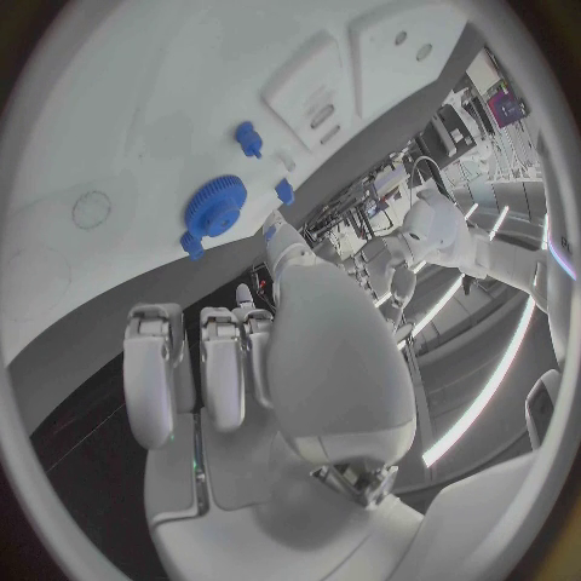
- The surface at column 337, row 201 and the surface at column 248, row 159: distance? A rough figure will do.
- Approx. 49 centimetres
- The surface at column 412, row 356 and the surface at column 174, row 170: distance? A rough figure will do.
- Approx. 343 centimetres
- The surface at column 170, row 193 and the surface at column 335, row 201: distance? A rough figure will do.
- Approx. 54 centimetres
